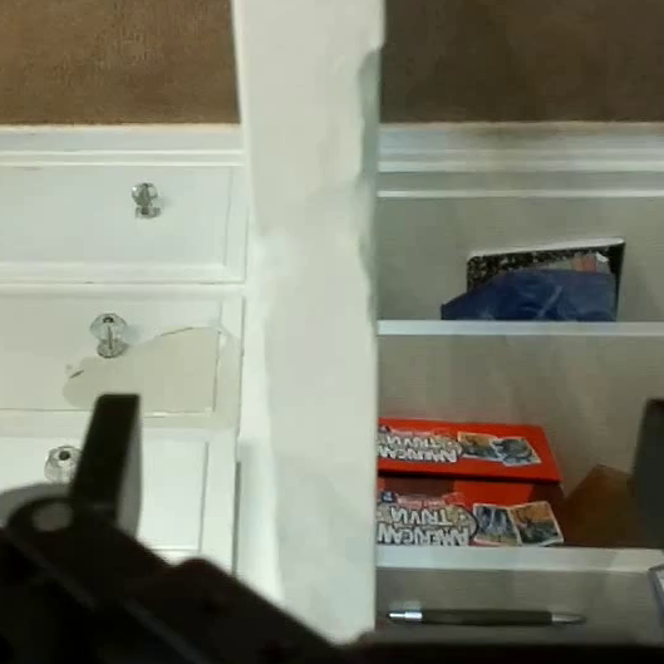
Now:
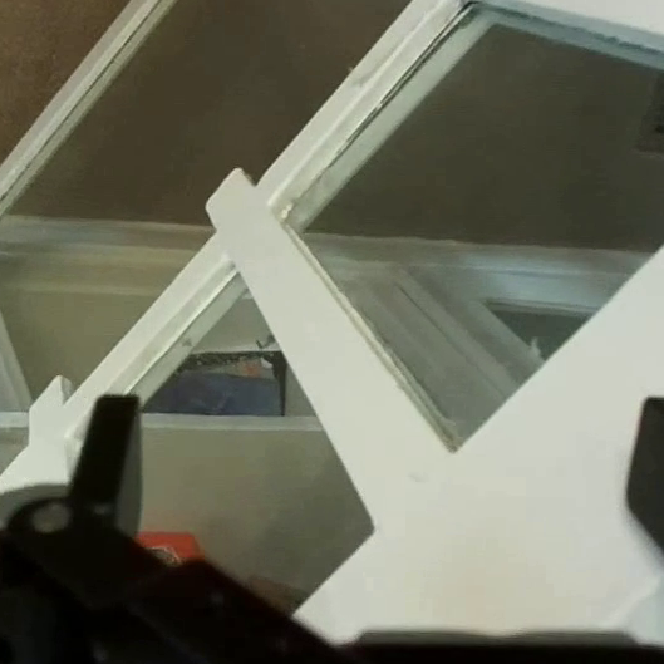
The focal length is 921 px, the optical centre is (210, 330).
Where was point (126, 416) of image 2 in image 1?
on the gripper
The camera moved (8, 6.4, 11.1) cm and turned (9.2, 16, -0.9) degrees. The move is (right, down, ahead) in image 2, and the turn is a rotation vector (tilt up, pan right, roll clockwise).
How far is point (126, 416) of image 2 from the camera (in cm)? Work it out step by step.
Match in image 1: it moves with the camera, so can't triangulate
Estimated depth ≈ 14.6 cm
